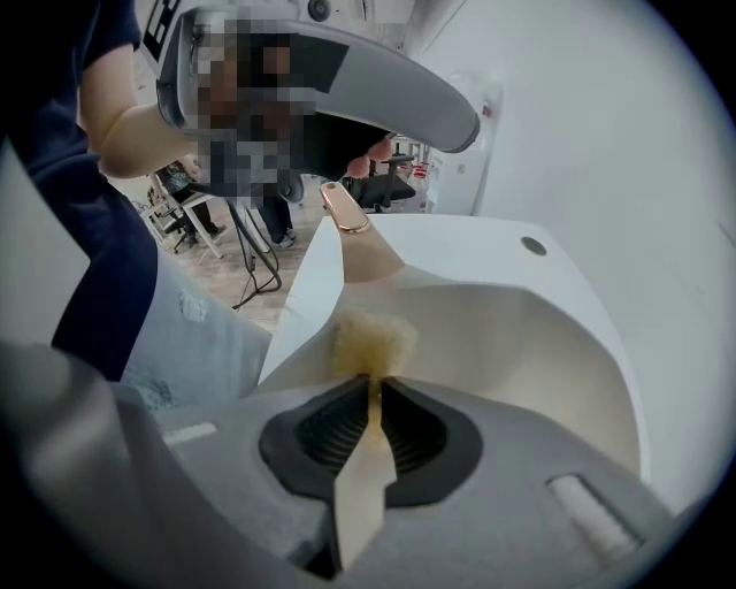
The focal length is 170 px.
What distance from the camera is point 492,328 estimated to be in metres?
0.137

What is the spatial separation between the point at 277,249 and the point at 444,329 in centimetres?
189.7

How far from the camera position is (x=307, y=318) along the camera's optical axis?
9.31 inches

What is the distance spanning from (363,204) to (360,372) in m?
1.400

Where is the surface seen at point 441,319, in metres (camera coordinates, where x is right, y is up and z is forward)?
(0.058, -0.025, 0.136)

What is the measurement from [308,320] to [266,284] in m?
1.413

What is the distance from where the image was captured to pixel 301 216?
2041 millimetres

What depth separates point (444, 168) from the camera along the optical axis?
942 millimetres

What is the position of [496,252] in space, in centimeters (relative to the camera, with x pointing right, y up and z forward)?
(25.7, 7.3, 30.9)

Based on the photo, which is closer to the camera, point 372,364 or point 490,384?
point 372,364

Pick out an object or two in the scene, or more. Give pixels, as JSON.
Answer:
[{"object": "cream brush handle", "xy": [361, 484]}]

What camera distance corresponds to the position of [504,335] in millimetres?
137

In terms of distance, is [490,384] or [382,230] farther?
[382,230]

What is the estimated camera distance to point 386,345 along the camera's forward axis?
0.110 meters

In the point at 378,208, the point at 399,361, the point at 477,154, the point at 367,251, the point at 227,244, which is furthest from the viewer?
the point at 227,244

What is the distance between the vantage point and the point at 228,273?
151.8cm

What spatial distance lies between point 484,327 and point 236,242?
8.325ft

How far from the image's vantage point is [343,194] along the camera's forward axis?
19.9 cm
